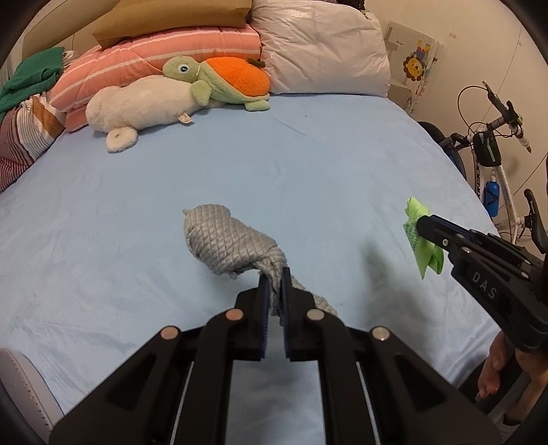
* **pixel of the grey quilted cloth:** column 226, row 240
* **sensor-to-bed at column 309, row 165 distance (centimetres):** 33.7
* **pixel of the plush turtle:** column 220, row 80
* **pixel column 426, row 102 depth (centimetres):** 91.6
